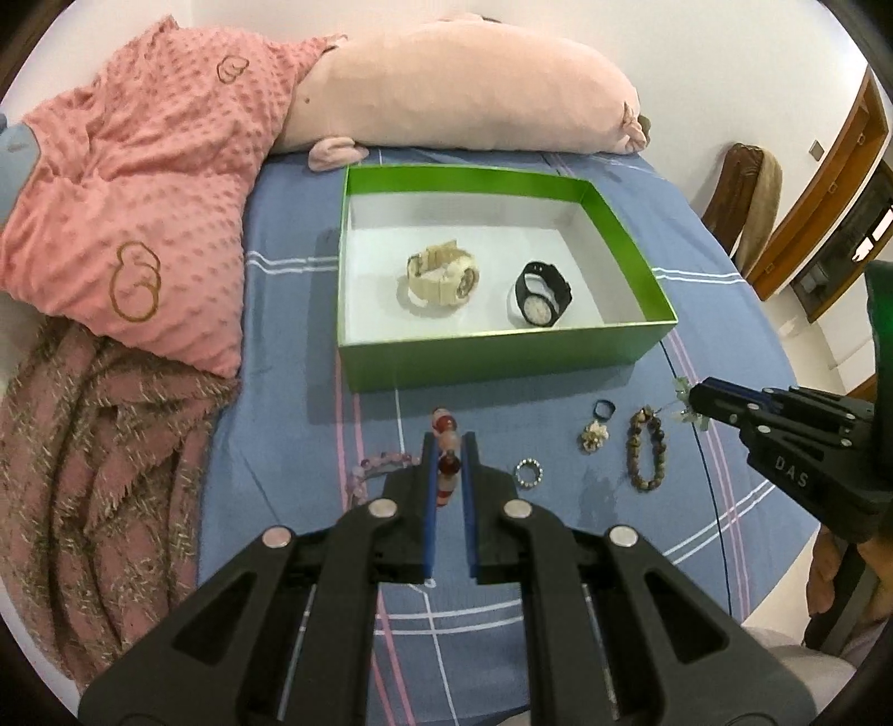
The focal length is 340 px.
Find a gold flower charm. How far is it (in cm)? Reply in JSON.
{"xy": [593, 434], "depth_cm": 25.5}
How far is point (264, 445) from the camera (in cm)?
22.6
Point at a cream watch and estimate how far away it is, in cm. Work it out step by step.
Pixel: (441, 277)
Edges: (408, 285), (478, 268)
Apparent span = √((478 − 408)² + (285 − 268)²) = 72 px
Real span ≈ 6.2 cm
Depth = focal length × real span / apparent span = 340 × 6.2 / 72 = 29.3 cm
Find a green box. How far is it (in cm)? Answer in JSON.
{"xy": [503, 358], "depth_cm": 24.8}
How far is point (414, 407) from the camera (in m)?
0.261
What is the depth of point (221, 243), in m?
0.243
